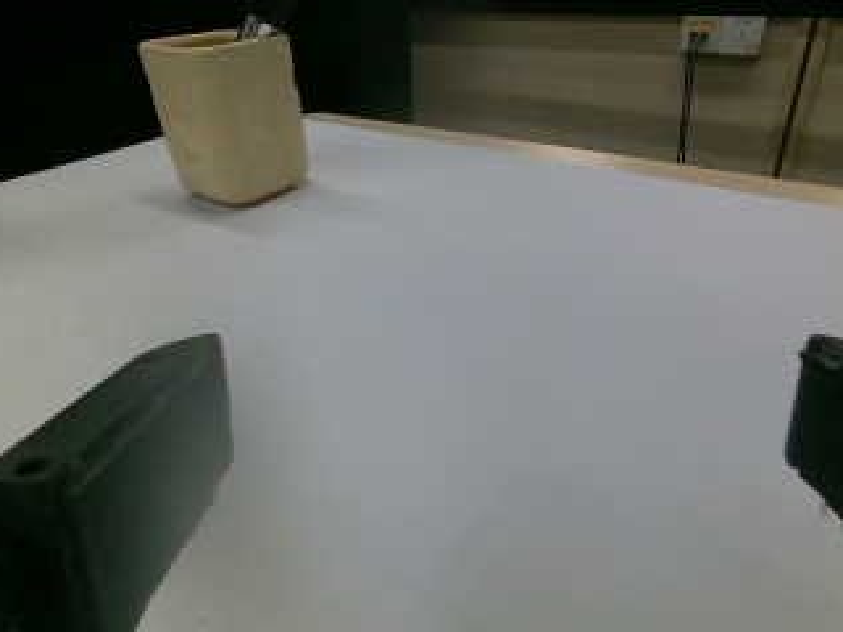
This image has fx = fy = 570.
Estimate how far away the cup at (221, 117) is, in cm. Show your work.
Physical size ≈ 9.6 cm
Opposite edges: (164, 128), (299, 104)
Apparent size = √((299 − 164)² + (128 − 104)²) = 137 px
Depth = focal length × physical size ÷ apparent size = 570 × 9.6 ÷ 137 = 39.9 cm
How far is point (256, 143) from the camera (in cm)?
40.3
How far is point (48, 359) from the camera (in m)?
0.268
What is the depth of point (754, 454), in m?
0.198
